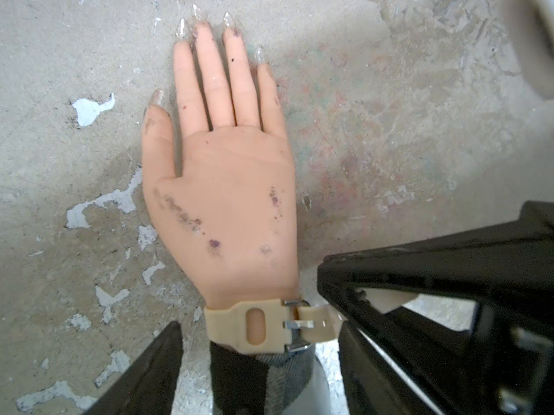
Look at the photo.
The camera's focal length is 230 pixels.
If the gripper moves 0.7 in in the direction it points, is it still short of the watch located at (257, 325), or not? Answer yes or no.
No.
